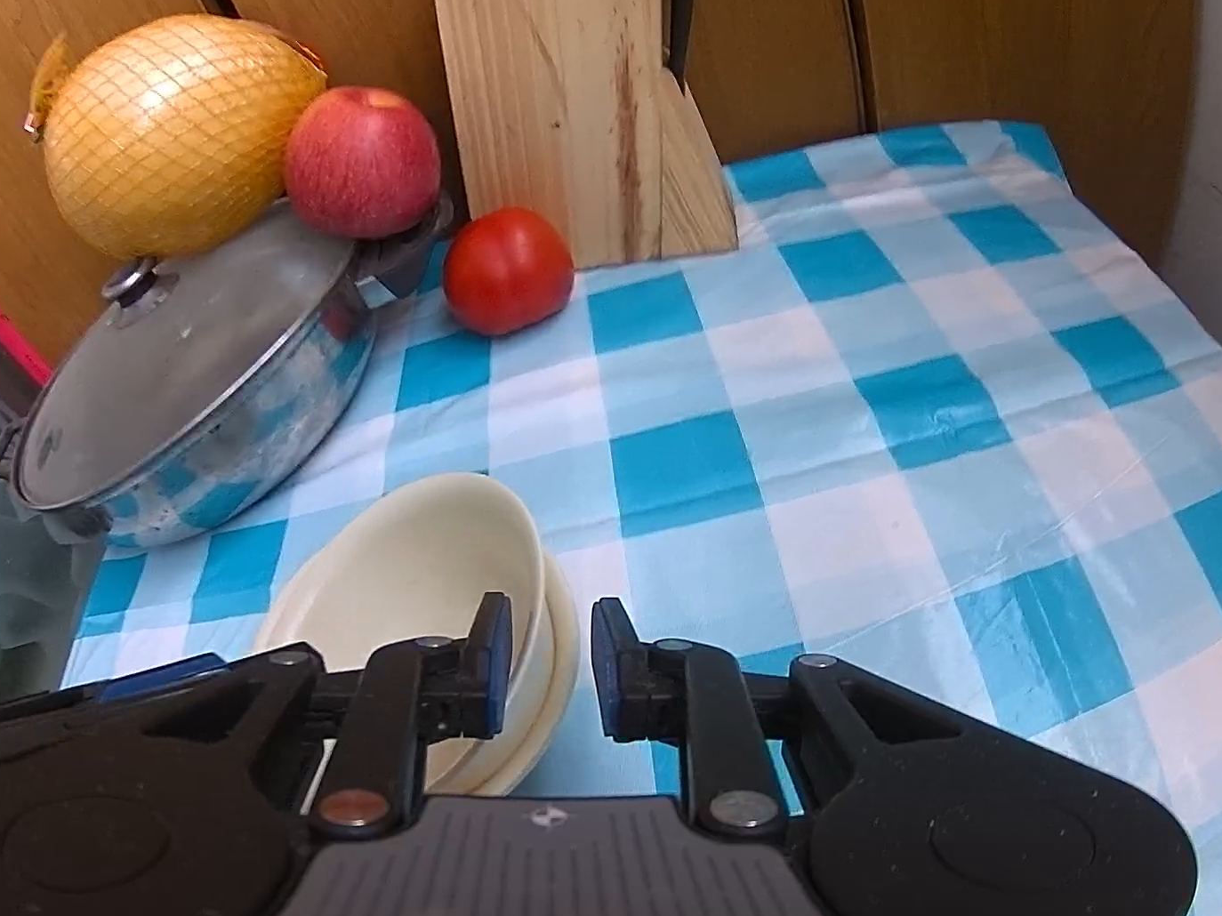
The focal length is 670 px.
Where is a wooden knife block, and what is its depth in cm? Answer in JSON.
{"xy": [574, 123], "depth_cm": 31.2}
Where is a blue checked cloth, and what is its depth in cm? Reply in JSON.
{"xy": [924, 436], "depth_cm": 23.8}
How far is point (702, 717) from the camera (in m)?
0.075
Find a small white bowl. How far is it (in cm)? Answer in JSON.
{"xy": [410, 568], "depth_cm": 18.8}
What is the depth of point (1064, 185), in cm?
31.8
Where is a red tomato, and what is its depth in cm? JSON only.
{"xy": [509, 271], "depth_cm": 32.7}
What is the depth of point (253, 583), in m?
0.301
